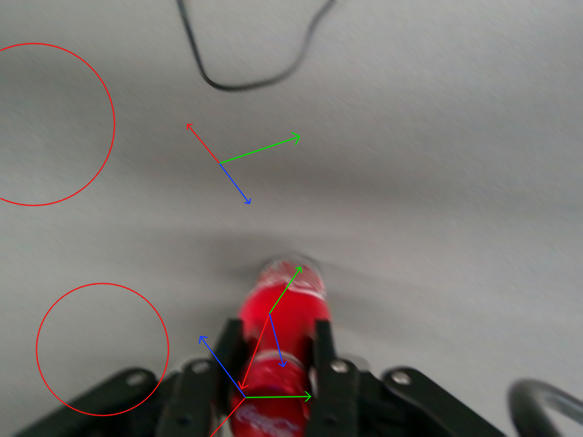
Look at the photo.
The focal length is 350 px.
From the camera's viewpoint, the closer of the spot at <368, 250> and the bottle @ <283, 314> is the bottle @ <283, 314>.
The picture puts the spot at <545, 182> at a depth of 27.6 centimetres.
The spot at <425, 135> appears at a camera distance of 27.6 centimetres.
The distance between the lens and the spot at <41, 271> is 29.5 centimetres.
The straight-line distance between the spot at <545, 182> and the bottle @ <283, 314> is 24.6 centimetres.
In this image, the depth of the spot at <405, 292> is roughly 28.6 centimetres.
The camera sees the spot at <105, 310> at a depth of 29.6 centimetres.
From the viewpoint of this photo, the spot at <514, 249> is 28.1 centimetres away.
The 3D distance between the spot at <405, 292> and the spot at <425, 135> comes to 12.8 centimetres.
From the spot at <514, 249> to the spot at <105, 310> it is 34.2 centimetres.
